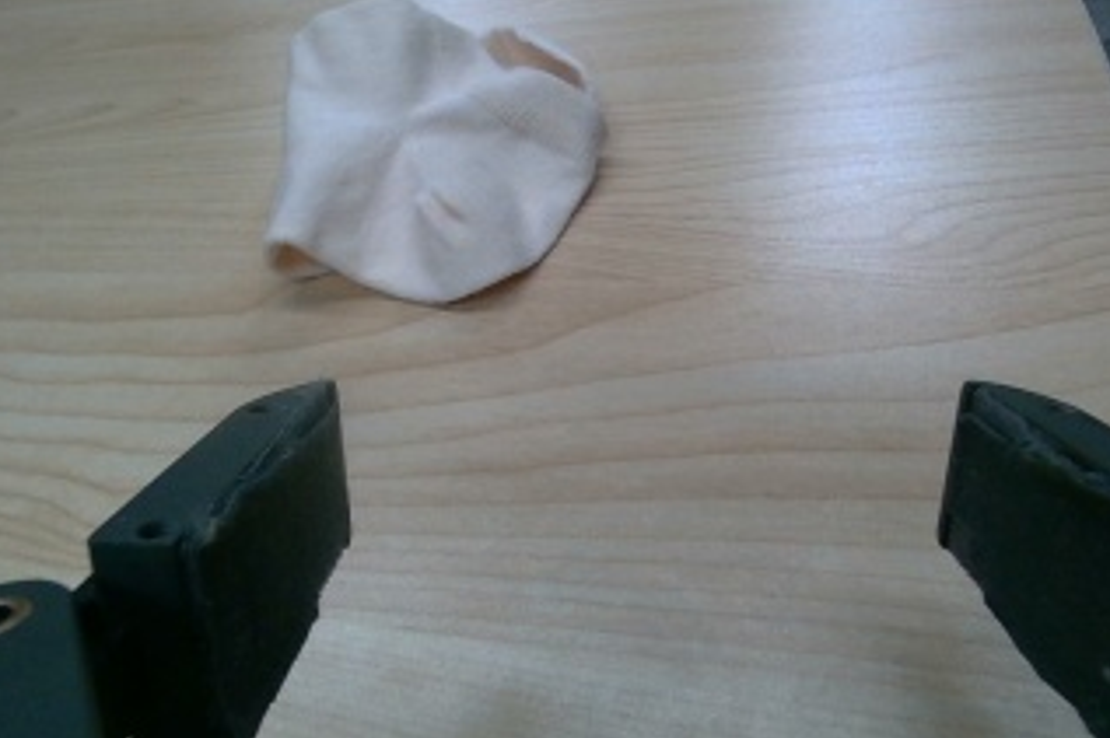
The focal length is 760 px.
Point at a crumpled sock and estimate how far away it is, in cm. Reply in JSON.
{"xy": [428, 148], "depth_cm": 19.6}
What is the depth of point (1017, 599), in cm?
8.1
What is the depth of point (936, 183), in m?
0.18
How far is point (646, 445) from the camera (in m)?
0.14
